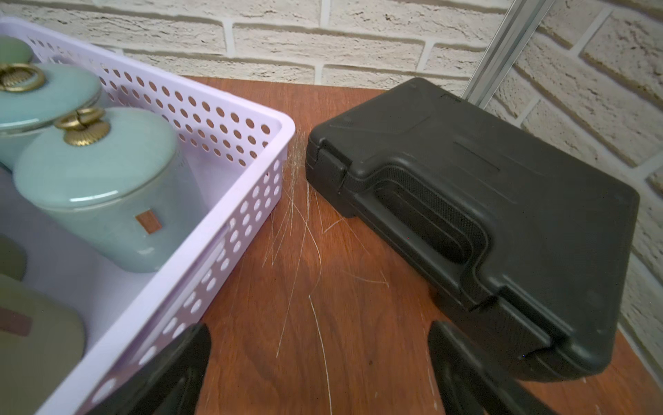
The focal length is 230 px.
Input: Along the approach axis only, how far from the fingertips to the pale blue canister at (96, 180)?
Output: 5.0 centimeters
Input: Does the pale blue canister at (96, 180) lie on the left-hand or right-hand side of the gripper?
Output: Left
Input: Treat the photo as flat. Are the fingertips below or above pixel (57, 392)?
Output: Above
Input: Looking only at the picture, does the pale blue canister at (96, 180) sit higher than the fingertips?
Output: Yes
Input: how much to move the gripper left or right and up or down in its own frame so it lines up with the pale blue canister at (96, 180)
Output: Left by 11.8 centimeters / up by 4.4 centimeters
